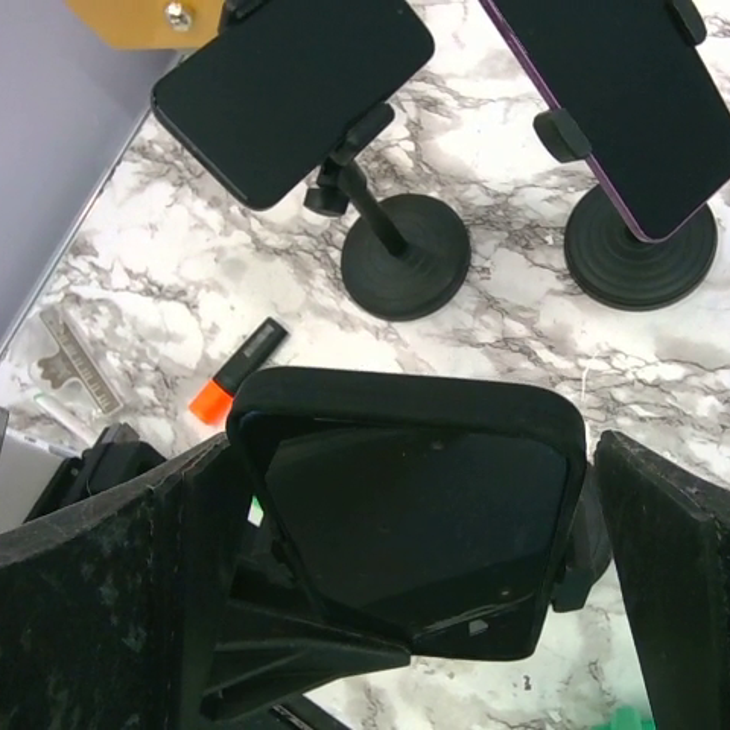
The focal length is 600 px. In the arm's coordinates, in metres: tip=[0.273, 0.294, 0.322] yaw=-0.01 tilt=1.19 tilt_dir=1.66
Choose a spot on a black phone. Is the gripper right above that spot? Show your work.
Black phone: pixel (265, 99)
Spot straight below the gripper: (420, 447)
Offset right in the image ≈ -0.094 m
Offset up in the image ≈ 0.182 m
Image right, in the arm's axes = (cos(yaw), sin(yaw)) = (cos(-0.01), sin(-0.01)) = (1.000, -0.010)
Image up, in the arm's axes = (-sin(yaw), cos(yaw)) = (0.010, 1.000)
Move = offset right * image right + offset up * image up = -0.094 * (1.000, -0.010) + 0.182 * (0.010, 1.000) = (-0.092, 0.183) m
New position = tip + move = (0.273, 0.294) + (-0.092, 0.183) = (0.181, 0.477) m
Length of the move = sqrt((-0.092)^2 + 0.183^2) = 0.205 m
Lined up (within 0.02 m)? 0.205 >= 0.02, so no
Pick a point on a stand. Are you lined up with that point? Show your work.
Stand: pixel (406, 244)
Spot straight below the gripper: (420, 447)
Offset right in the image ≈ -0.092 m
Offset up in the image ≈ 0.221 m
Image right, in the arm's axes = (cos(yaw), sin(yaw)) = (cos(-0.01), sin(-0.01)) = (1.000, -0.010)
Image up, in the arm's axes = (-sin(yaw), cos(yaw)) = (0.010, 1.000)
Move = offset right * image right + offset up * image up = -0.092 * (1.000, -0.010) + 0.221 * (0.010, 1.000) = (-0.090, 0.222) m
New position = tip + move = (0.273, 0.294) + (-0.090, 0.222) = (0.183, 0.516) m
Length of the move = sqrt((-0.090)^2 + 0.222^2) = 0.240 m
Lined up (within 0.02 m)? 0.240 >= 0.02, so no
